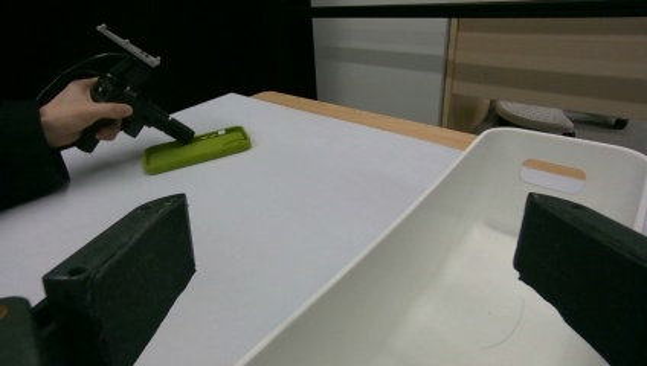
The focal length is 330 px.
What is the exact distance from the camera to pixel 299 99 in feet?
2.364

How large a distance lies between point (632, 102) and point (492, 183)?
47.31 inches

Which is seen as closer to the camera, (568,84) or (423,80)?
(568,84)

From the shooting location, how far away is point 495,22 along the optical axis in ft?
4.055

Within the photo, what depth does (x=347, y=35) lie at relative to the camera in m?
1.642

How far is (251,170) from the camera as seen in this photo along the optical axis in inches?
17.08

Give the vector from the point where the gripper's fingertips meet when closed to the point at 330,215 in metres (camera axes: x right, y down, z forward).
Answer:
(-0.001, 0.024, 0.224)

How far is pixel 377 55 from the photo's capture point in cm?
158.4

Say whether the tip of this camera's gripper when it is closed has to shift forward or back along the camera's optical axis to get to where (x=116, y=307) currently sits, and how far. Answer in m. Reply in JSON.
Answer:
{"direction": "back", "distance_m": 0.053}

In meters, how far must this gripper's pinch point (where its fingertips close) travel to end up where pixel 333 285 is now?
0.046

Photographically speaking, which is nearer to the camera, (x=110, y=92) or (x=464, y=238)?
(x=464, y=238)

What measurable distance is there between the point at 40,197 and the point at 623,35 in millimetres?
1490

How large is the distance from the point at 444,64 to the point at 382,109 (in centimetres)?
39.0

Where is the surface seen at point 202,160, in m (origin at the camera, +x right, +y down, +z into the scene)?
(-0.168, -0.032, 0.465)

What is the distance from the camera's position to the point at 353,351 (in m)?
0.178

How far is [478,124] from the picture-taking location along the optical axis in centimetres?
186.8

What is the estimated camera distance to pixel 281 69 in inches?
57.93

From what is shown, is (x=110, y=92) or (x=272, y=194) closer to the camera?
(x=272, y=194)

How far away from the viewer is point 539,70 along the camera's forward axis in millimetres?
1205

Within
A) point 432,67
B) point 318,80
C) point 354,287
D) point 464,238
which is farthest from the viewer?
point 318,80

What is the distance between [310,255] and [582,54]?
1.292 metres

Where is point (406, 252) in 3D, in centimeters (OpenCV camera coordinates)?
(4.9, 4.0, 19.2)

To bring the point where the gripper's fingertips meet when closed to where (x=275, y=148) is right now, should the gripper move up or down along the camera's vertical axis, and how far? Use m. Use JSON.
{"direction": "up", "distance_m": 0.059}

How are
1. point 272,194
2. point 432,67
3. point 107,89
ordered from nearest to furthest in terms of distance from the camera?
point 272,194
point 107,89
point 432,67

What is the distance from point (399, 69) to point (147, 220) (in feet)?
5.312

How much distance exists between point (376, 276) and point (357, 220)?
0.155 meters

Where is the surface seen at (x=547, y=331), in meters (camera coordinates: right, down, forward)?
(0.143, 0.094, 0.209)
